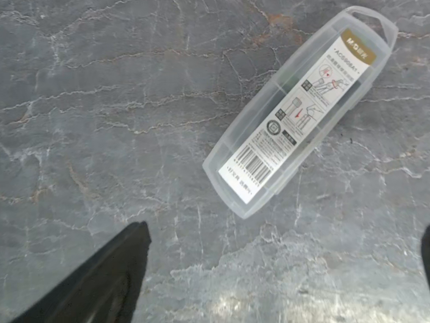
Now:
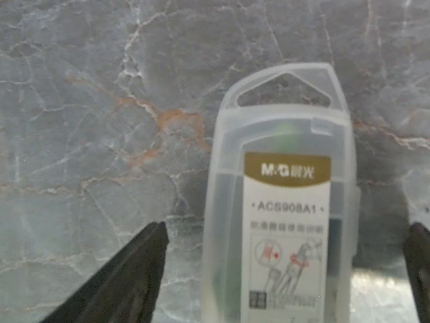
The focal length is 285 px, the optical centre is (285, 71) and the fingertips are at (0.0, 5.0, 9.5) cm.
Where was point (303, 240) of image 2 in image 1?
[342, 78]
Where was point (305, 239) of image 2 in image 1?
[343, 78]
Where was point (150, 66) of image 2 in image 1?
out of view
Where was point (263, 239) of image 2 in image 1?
[327, 64]
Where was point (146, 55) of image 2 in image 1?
out of view
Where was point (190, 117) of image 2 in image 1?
[285, 18]
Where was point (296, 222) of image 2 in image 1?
[345, 69]
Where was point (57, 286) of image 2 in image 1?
[201, 111]
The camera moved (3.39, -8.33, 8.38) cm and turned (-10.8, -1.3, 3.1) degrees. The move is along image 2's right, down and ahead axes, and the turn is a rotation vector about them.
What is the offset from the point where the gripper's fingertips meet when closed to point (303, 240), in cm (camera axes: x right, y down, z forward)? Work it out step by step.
Same point in image 1: (342, 78)
Lens distortion: small
With the camera's turn undone = (342, 78) rotated by (10.8, 1.3, -3.1) degrees = (348, 20)
Parallax in y = 20 - 240 = -220 px
Pixels from centre = 20 - 71 = -51 px
Depth = (focal length · move down - pixels from centre · move ahead) / parallax = (285 · (-8.33) - (-51) · 8.38) / (-220) = (-2374.05 - (-427.38)) / (-220) = -1946.67 / (-220) = 8.8 cm
Right of the camera ≈ 0.6 cm
Down from the camera ≈ 4.9 cm
From the fingertips = (right, down, depth) - fingertips = (0.6, 4.9, 8.8) - (0.0, 5.0, 9.5) = (0.6, -0.1, -0.7) cm
Between the fingers? yes
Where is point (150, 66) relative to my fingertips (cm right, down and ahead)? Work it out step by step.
Same point in image 1: out of view, so can't triangulate
Estimated depth ≈ 9.8 cm
Right of the camera = (x - centre x) · depth / focal length = (150 - 285) · 9.8 / 285 = -4.6 cm
Down from the camera = (y - centre y) · depth / focal length = (66 - 71) · 9.8 / 285 = -0.2 cm
From the fingertips = (right, down, depth) - fingertips = (-4.6, -0.2, 9.8) - (0.0, 5.0, 9.5) = (-4.6, -5.2, 0.3) cm
Between the fingers? no
